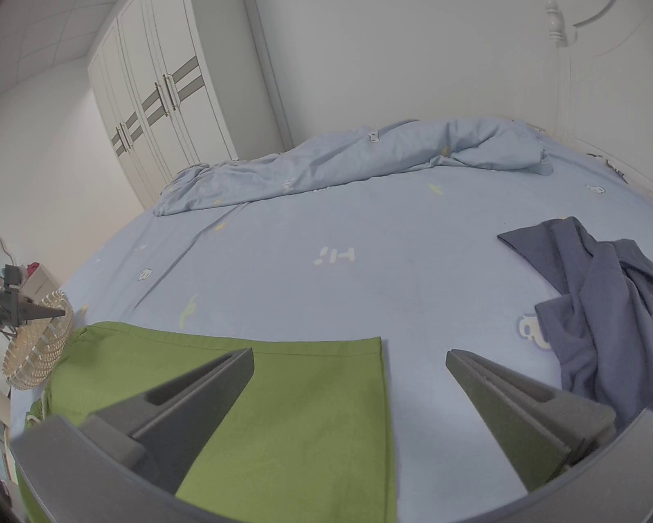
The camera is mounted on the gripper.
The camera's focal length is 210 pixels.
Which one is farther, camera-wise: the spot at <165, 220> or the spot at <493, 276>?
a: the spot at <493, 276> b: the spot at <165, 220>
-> b
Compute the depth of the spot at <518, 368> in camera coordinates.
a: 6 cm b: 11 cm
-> b
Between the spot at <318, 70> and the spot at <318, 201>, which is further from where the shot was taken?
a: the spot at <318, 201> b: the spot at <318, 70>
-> b
